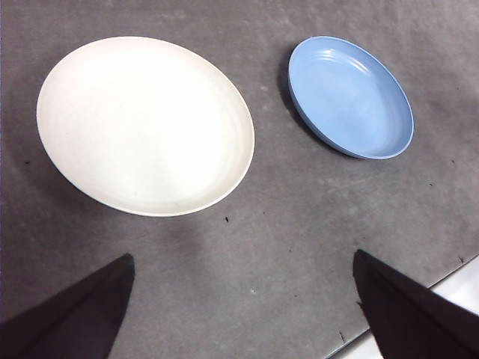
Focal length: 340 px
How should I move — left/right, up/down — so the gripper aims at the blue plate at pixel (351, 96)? 15.2 centimeters to the right and 1.1 centimeters up
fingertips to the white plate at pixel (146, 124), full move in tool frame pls 10.1 centimeters to the left, 0.3 centimeters up and 23.8 centimeters forward
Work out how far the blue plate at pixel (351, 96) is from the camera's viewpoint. 49.1 centimeters
